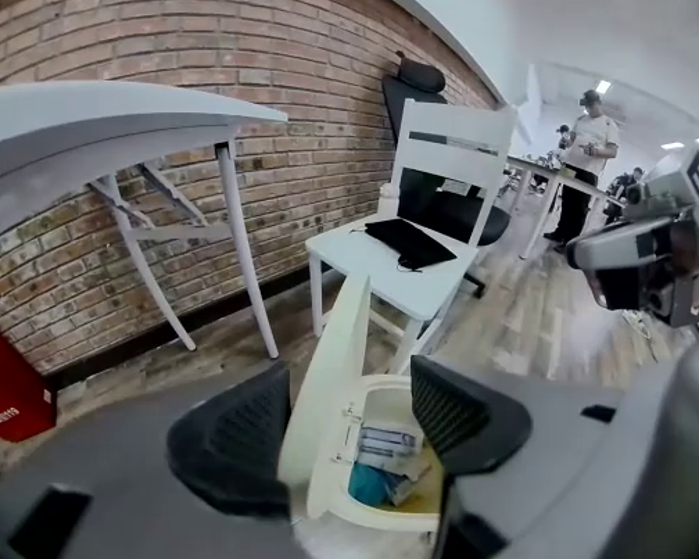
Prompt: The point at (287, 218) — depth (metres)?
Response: 0.838 metres

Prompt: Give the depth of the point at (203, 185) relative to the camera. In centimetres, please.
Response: 54.6 centimetres

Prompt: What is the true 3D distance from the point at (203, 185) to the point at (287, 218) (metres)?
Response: 0.362 metres

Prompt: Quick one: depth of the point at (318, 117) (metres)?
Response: 0.668 metres

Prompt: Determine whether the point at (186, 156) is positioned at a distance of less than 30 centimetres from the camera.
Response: no

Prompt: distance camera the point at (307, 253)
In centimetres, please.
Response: 101.6 centimetres

